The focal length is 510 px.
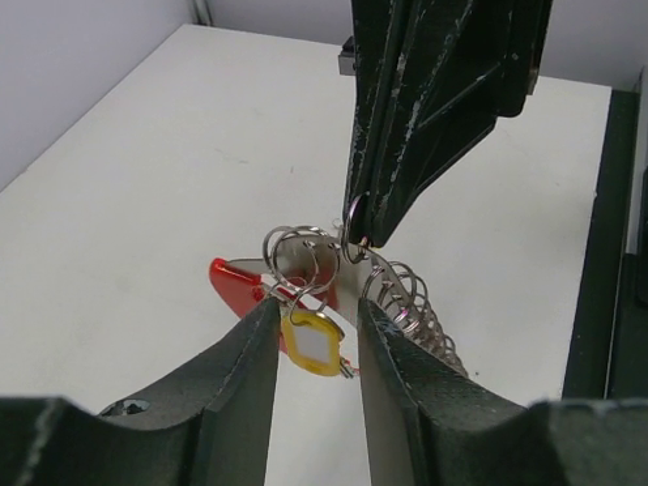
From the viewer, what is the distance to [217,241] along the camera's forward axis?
580 mm

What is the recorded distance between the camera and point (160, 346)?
19.72 inches

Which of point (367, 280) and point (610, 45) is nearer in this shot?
point (367, 280)

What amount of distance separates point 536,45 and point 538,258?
38.4cm

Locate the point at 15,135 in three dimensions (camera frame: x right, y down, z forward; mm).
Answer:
(-406, -142, 668)

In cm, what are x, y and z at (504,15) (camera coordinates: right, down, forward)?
(6.0, -7.5, 16.9)

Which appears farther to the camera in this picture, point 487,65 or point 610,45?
point 610,45

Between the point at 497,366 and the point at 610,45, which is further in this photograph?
the point at 610,45

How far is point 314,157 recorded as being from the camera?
654 mm

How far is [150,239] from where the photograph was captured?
23.28 inches

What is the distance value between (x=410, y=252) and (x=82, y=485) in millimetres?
520

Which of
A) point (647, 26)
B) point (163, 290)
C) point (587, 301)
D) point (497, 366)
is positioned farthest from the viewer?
point (647, 26)

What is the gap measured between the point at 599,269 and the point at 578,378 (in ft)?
0.42

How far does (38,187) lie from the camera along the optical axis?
0.67 m

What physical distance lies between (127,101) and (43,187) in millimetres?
190

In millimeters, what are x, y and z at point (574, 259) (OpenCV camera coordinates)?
(255, 17, 521)

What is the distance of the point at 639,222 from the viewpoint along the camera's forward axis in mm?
533

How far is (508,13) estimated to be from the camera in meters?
0.17

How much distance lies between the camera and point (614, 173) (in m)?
0.59

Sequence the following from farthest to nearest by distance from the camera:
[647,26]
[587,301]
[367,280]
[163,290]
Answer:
[647,26]
[163,290]
[587,301]
[367,280]

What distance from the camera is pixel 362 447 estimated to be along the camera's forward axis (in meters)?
0.42

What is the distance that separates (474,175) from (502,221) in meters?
0.07

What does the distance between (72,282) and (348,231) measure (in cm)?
49.5
